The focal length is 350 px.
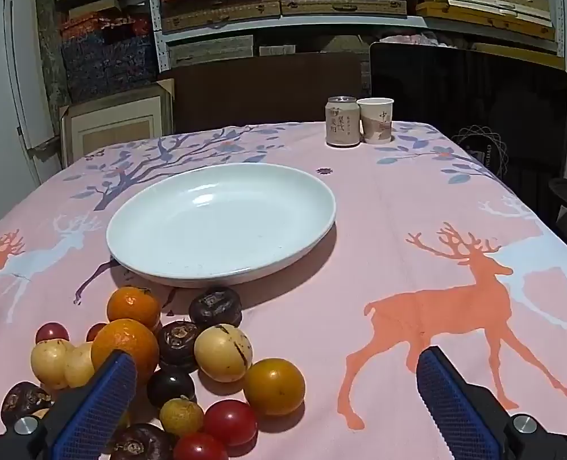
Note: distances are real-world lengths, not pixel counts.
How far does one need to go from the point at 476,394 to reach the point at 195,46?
1667 mm

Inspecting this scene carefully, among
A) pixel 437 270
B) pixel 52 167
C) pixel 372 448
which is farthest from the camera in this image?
pixel 52 167

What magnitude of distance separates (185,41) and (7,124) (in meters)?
0.92

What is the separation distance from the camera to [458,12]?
1.13 metres

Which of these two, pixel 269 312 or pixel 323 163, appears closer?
pixel 269 312

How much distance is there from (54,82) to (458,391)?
6.707 feet

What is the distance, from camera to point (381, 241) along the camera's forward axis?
364 mm

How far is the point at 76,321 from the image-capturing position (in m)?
0.28

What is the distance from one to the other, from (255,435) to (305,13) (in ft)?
4.96

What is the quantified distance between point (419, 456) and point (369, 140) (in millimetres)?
590

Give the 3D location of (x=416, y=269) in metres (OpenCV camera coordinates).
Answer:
(0.127, 0.036, 0.316)

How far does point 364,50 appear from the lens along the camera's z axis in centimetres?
137.1

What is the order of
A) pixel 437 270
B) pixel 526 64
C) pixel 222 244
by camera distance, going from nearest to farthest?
1. pixel 437 270
2. pixel 222 244
3. pixel 526 64

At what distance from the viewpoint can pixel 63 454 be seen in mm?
53

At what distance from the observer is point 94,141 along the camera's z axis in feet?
4.93

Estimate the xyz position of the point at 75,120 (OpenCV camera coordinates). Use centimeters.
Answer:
(-103.9, -56.9, 147.9)

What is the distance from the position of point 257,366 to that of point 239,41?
4.985 ft

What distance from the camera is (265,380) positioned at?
0.623 ft

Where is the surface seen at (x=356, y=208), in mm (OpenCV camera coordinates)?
(92, -27, 432)

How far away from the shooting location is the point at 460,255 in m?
0.33

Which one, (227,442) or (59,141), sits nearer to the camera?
(227,442)

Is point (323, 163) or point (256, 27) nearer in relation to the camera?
point (323, 163)

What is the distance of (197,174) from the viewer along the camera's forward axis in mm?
483
